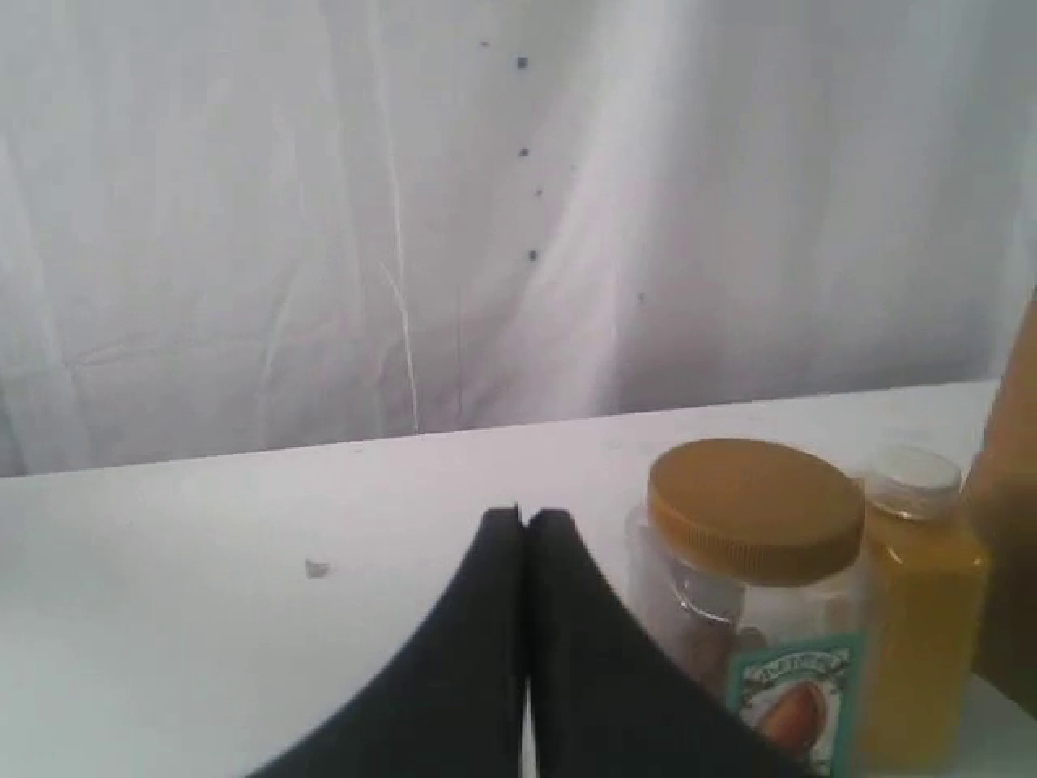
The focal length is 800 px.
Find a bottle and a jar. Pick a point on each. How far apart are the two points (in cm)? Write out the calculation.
Bottle: pixel (930, 566), depth ≈ 34.9 cm
Jar: pixel (742, 538), depth ≈ 31.3 cm
Difference across the image ≈ 9.3 cm
Depth difference = 34.9 - 31.3 = 3.6 cm
Straight-line distance = √(difference across the image² + depth difference²) = √(9.3² + 3.6²) = 10.0 cm
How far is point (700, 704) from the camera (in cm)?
7.0
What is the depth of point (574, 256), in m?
0.81
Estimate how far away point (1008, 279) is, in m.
0.91
